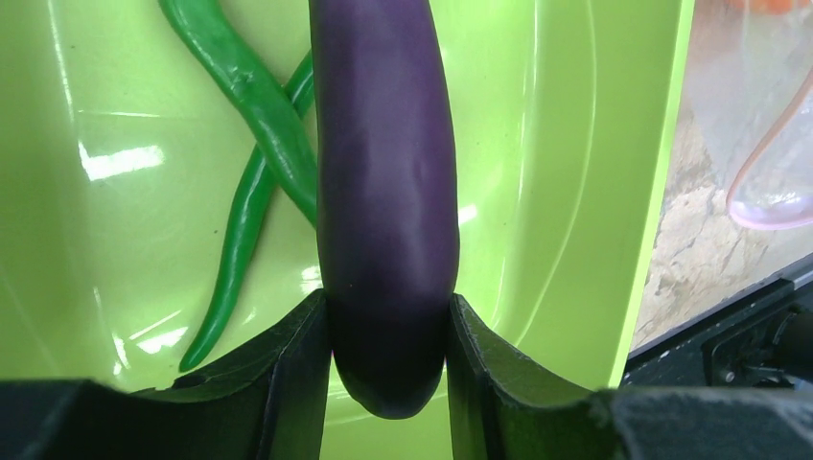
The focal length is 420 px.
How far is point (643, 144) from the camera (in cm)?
19.9
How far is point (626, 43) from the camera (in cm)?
20.2
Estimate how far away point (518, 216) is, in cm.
26.2
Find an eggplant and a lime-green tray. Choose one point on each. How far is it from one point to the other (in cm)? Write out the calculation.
Eggplant: pixel (387, 235), depth ~ 11.9 cm
Lime-green tray: pixel (126, 138), depth ~ 17.9 cm
Difference across the image ~ 12.6 cm
Depth difference = 17.9 - 11.9 = 6.0 cm
Distance = sqrt(difference across the image**2 + depth difference**2) = sqrt(12.6**2 + 6.0**2) = 14.0 cm
